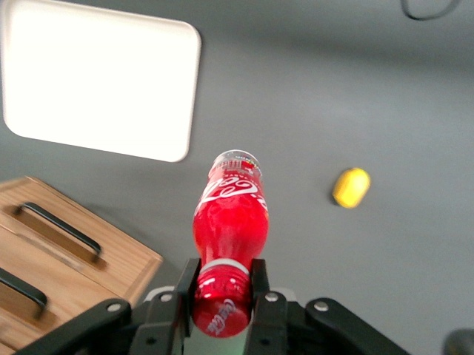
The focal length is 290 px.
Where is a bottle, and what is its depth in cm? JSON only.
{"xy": [230, 218], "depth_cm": 17.7}
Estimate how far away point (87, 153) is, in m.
0.596
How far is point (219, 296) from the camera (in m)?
0.122
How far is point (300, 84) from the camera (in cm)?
55.0
